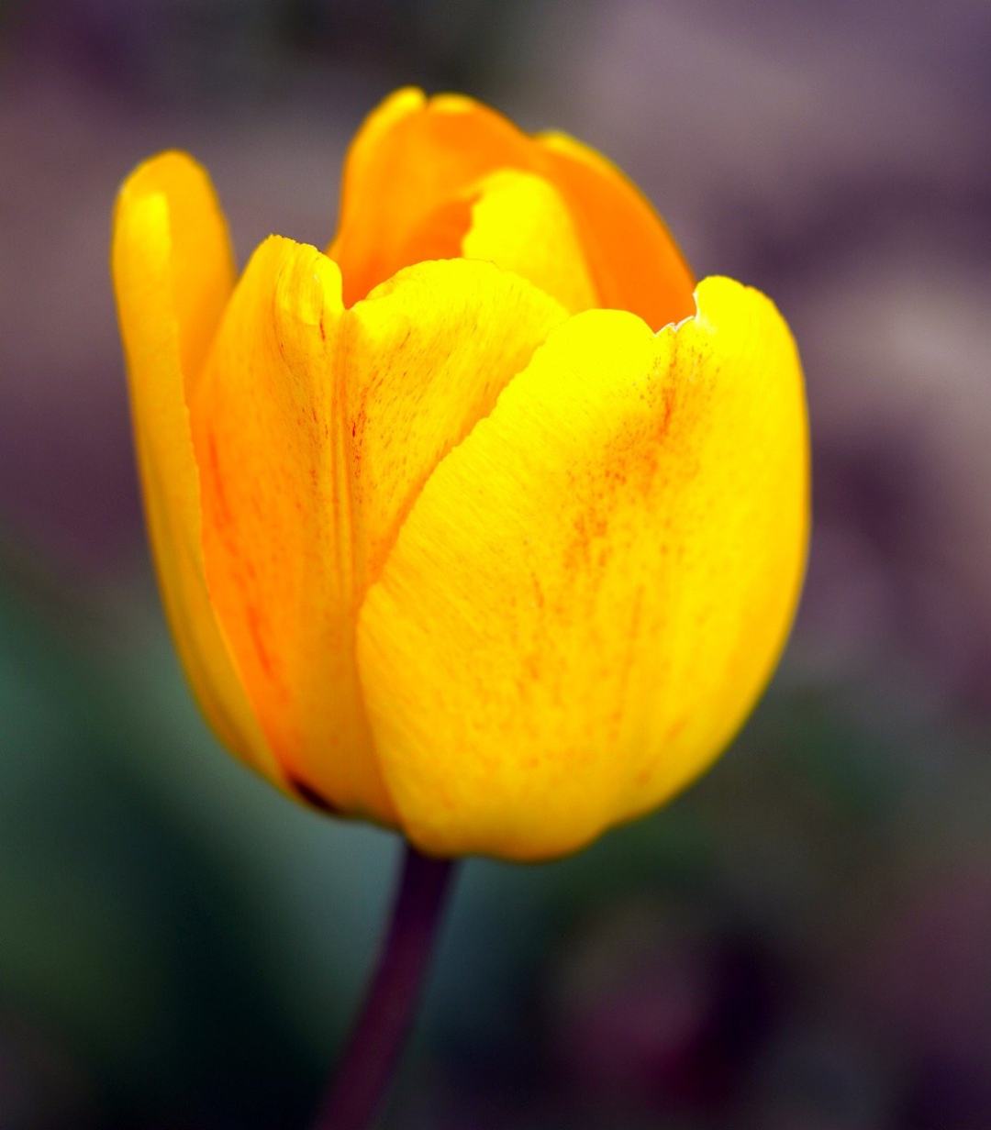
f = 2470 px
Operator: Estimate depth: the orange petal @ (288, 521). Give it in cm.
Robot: Around 18.3 centimeters.
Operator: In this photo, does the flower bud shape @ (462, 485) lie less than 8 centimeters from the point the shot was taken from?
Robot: No.
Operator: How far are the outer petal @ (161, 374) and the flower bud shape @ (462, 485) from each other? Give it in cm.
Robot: Around 2.5 centimeters.
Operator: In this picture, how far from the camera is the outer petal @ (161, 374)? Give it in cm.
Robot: Around 18.1 centimeters.
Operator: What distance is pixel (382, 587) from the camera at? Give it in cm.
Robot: Around 18.0 centimeters.
